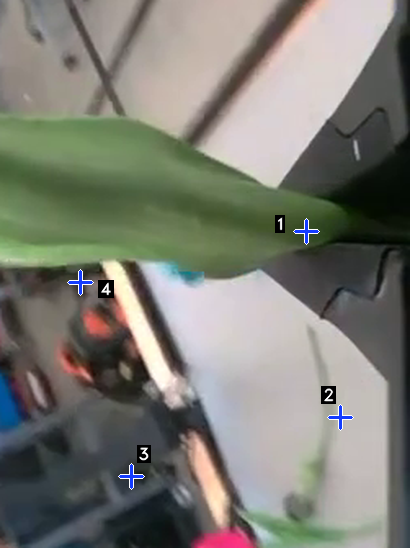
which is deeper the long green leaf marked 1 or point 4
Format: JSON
{"value": "point 4"}
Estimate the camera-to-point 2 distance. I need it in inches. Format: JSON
{"value_in": 27.3}
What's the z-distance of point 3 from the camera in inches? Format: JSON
{"value_in": 121.6}
